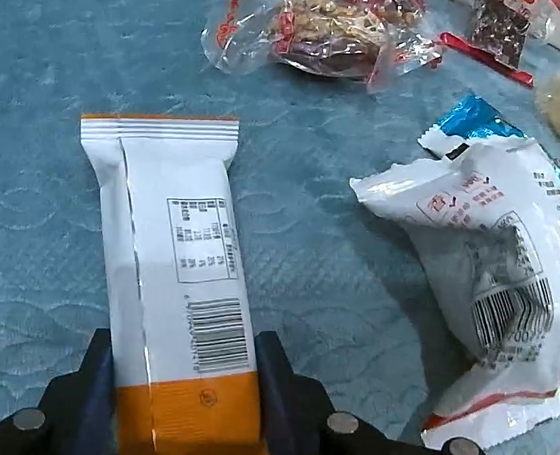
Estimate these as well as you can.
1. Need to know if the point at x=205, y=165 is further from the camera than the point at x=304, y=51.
no
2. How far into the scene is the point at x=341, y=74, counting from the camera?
0.17 m
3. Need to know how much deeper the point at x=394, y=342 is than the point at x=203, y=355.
0.04 m
